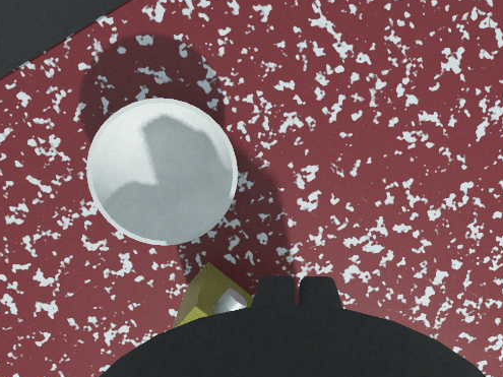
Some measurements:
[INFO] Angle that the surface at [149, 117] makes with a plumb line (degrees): 40
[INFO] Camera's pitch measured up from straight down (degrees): 9
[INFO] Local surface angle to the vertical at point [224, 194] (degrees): 30
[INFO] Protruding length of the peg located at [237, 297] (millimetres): 14
